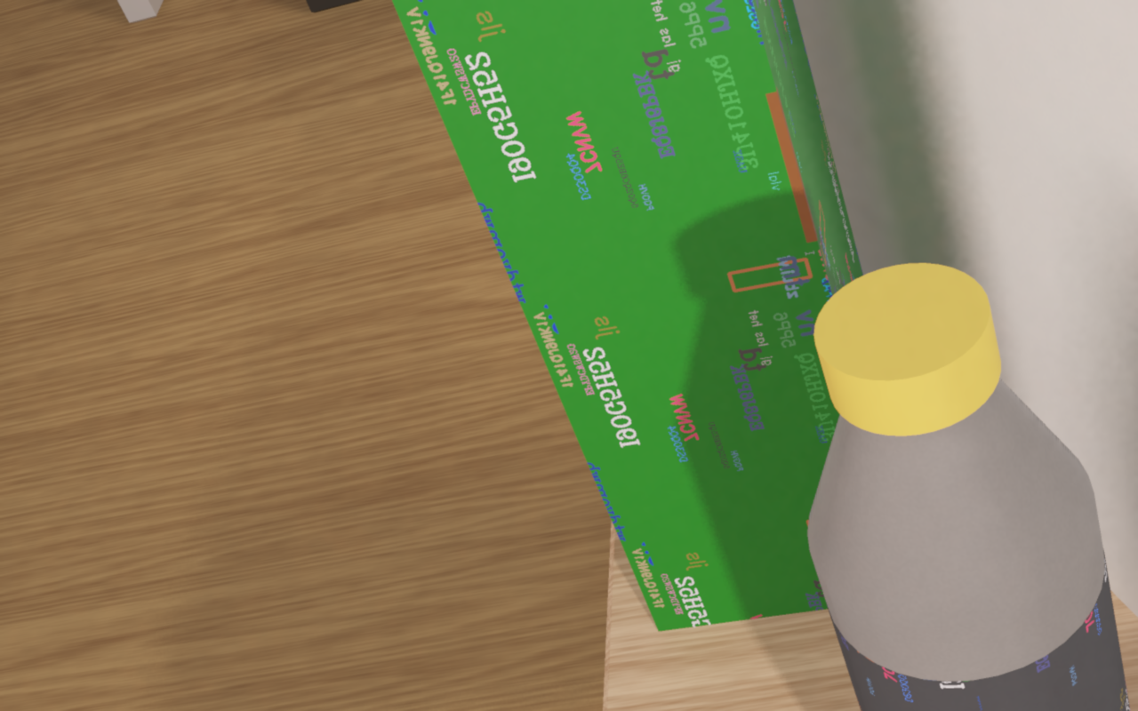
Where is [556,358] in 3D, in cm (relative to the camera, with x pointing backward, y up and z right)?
(-41.1, -0.1, -0.3)

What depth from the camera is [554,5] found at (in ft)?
1.140

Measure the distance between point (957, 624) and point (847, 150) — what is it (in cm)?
19.2

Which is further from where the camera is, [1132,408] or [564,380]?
[564,380]

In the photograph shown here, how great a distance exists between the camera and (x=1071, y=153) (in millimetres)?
341

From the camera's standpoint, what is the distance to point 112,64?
8.385 ft

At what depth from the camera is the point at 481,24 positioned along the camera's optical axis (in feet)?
1.154

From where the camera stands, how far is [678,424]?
0.422 metres

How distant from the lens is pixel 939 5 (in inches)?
14.41

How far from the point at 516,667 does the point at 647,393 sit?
1.045 m

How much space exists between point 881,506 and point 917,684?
4.0 centimetres

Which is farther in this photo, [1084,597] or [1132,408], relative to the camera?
[1132,408]

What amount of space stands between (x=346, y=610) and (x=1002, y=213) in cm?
121.8

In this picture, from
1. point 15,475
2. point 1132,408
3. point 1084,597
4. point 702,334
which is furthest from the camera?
point 15,475

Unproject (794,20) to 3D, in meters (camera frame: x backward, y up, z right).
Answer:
(-0.414, 0.080, 0.054)

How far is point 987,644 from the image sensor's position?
0.309 meters

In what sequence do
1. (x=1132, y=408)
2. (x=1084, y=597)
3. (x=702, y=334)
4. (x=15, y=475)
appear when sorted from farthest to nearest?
(x=15, y=475)
(x=702, y=334)
(x=1132, y=408)
(x=1084, y=597)

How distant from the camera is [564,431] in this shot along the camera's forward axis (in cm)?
163.2

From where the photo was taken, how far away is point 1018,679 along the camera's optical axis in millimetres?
315

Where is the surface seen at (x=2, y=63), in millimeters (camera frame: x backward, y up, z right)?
(-2682, 454, -881)

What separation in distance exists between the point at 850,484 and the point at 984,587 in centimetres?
2.9

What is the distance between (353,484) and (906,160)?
128.4 centimetres

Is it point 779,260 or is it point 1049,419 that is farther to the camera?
point 1049,419
